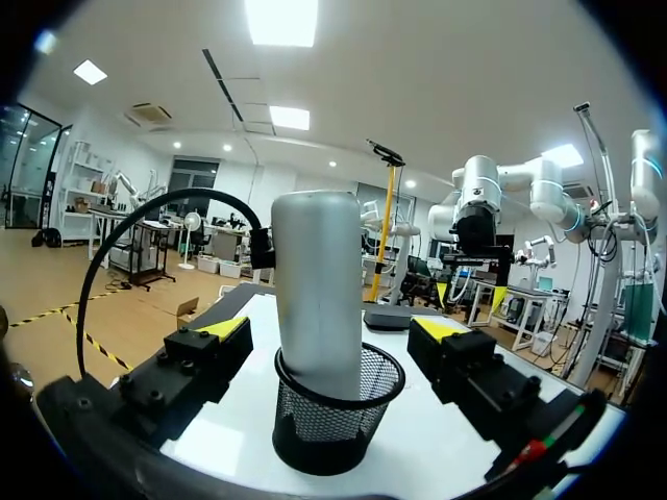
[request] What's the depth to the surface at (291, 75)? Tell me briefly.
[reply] The camera is separated from the surface at (291, 75) by 1.90 m.
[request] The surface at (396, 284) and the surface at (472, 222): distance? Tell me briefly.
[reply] The surface at (396, 284) and the surface at (472, 222) sit about 2.01 m from each other.
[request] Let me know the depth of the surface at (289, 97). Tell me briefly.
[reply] Measured from the camera, the surface at (289, 97) is 2.36 m away.
